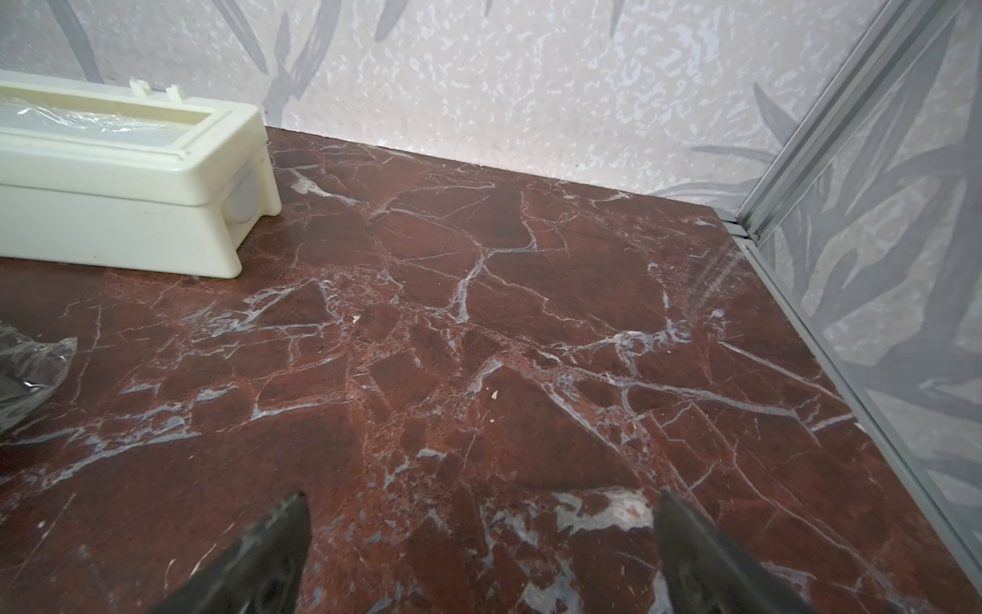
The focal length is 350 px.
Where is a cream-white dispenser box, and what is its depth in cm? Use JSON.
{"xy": [133, 192], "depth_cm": 18.6}
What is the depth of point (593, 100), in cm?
38.5
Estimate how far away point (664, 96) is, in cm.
37.7
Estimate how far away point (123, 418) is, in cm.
17.0
